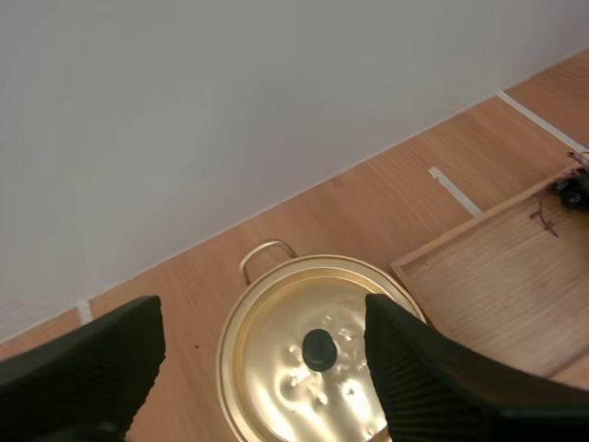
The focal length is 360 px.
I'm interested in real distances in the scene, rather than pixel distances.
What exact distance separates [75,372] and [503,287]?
375 mm

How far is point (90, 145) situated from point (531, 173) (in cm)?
46.7

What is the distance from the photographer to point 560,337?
0.32 meters

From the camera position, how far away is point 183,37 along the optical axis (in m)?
0.25

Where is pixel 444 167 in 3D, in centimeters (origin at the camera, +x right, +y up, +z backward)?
(18.1, 6.7, -45.2)

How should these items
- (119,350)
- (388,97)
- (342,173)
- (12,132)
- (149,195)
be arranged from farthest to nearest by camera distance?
1. (342,173)
2. (388,97)
3. (149,195)
4. (12,132)
5. (119,350)

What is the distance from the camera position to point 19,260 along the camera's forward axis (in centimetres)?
32.7

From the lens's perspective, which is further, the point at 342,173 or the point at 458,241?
the point at 342,173

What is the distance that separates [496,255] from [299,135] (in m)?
0.24

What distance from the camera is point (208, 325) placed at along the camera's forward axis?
0.38 m

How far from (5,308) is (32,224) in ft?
0.42

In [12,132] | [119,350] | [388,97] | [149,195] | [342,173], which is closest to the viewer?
[119,350]

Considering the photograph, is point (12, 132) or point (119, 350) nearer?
point (119, 350)

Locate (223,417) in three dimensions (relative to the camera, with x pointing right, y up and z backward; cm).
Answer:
(-7.3, -18.5, -33.2)

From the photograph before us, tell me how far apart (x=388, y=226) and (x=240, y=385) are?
0.780ft

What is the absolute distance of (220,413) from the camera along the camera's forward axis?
0.33 metres

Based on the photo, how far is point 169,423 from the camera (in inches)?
13.21

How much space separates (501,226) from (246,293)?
0.28 metres

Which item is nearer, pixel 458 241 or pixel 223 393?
pixel 223 393

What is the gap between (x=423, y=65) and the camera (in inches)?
15.47

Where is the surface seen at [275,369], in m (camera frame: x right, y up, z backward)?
(-0.020, -0.117, -0.280)

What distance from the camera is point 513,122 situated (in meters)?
0.47

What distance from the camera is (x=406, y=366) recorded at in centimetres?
8.1
